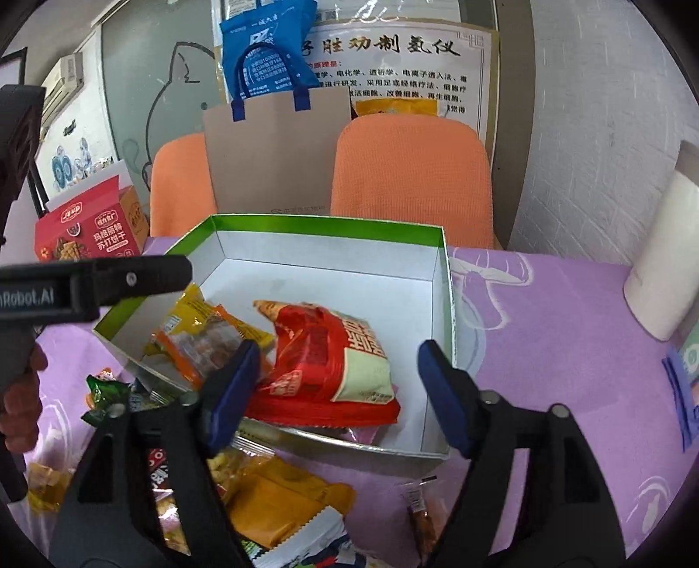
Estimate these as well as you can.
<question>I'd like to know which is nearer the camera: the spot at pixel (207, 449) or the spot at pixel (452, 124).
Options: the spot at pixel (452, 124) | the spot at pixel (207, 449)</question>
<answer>the spot at pixel (207, 449)</answer>
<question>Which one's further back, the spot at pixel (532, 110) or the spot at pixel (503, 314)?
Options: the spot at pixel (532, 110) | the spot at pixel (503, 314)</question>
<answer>the spot at pixel (532, 110)</answer>
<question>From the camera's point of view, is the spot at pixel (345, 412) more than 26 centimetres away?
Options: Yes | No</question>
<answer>No</answer>
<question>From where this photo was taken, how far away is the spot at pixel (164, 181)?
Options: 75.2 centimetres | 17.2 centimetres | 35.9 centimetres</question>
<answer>75.2 centimetres</answer>
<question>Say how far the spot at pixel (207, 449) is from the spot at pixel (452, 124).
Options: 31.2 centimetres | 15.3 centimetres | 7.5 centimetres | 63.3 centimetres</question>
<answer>63.3 centimetres</answer>
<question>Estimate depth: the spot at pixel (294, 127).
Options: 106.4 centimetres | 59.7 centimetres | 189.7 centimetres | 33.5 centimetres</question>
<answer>59.7 centimetres</answer>
